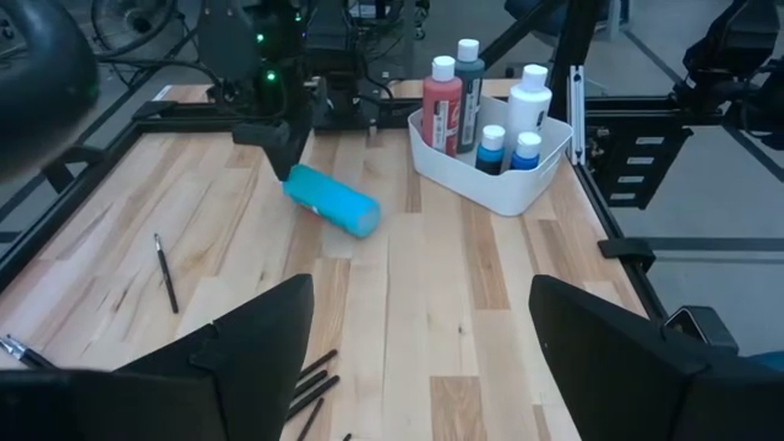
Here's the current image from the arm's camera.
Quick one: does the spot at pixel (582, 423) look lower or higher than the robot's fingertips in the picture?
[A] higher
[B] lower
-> B
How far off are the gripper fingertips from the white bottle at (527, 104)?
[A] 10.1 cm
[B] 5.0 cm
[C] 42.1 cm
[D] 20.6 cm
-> C
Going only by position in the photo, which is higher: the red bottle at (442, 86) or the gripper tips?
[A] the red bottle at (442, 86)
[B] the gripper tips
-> A
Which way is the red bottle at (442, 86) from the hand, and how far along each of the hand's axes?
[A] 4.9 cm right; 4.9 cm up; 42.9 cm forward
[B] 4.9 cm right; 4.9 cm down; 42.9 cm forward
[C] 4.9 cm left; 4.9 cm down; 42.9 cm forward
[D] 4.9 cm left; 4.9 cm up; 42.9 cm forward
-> A
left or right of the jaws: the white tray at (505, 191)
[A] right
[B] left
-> A
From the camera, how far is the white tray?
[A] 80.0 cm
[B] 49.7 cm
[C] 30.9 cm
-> B
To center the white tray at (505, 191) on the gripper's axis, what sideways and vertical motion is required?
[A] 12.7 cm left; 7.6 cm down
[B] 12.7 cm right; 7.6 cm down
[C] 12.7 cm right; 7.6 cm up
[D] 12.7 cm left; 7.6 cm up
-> B
